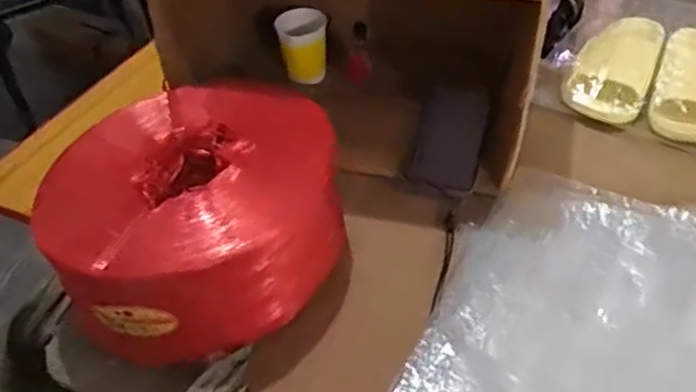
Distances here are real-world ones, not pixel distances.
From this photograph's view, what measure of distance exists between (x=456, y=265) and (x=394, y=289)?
0.344 ft

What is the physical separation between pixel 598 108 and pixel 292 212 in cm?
44.6

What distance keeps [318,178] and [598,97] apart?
41.6 centimetres

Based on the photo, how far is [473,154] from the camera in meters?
0.743

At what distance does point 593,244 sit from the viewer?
652 mm

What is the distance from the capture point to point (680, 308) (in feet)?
1.940

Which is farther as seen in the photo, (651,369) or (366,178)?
(366,178)

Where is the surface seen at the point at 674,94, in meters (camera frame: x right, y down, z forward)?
(0.400, -0.125, 0.802)

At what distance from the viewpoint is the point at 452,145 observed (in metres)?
0.738

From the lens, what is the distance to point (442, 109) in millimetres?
742

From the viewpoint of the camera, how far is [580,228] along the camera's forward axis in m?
0.672

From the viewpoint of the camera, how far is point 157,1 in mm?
681

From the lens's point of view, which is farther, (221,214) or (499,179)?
(499,179)

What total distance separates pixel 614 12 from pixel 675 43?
0.359 ft

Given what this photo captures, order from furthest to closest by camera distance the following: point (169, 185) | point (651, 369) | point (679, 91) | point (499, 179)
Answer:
point (679, 91)
point (499, 179)
point (169, 185)
point (651, 369)

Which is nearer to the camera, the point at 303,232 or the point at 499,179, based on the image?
the point at 303,232

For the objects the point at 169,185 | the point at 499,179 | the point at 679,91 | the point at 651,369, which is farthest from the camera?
the point at 679,91

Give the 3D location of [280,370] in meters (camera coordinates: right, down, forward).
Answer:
(-0.061, 0.158, 0.595)

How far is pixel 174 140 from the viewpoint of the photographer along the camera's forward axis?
66.4 cm

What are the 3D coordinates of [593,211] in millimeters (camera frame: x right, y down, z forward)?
(257, 16, 684)

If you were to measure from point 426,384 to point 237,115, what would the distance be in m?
0.307

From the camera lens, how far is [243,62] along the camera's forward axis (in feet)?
2.749

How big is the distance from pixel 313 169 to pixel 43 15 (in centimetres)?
167.4
